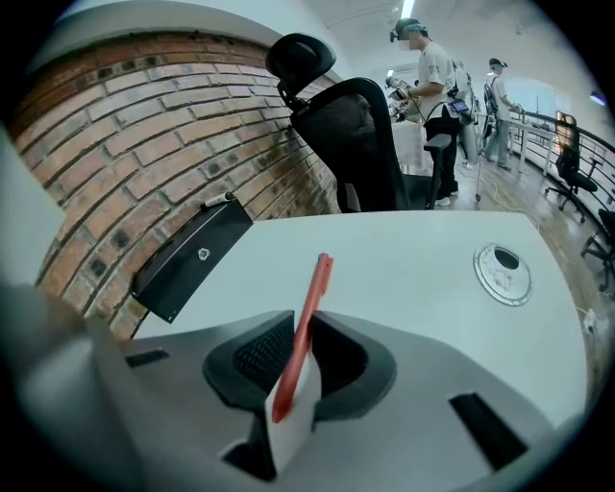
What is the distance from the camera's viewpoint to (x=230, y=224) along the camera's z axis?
255mm

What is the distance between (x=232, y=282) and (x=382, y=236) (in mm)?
199

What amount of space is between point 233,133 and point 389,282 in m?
0.564

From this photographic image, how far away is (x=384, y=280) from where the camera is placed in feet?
0.372

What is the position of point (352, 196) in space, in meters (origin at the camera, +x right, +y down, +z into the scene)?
(0.226, -0.226, 0.683)

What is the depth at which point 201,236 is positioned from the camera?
21.0cm

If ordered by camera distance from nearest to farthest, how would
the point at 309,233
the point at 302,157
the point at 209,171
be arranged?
the point at 309,233 → the point at 209,171 → the point at 302,157

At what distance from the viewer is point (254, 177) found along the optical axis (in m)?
0.465

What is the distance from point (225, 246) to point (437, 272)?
0.984 feet

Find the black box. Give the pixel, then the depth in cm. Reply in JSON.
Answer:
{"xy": [186, 252], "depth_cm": 19.0}

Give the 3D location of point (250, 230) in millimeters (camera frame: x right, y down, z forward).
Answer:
(-114, -25, 285)

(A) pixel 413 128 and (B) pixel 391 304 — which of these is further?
(A) pixel 413 128

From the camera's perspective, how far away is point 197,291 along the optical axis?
196mm

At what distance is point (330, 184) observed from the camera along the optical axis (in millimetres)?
1011

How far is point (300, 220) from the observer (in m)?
0.239

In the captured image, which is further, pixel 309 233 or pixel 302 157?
pixel 302 157

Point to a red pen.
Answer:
[305, 321]

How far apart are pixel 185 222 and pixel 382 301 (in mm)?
411

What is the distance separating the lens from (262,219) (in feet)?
1.663
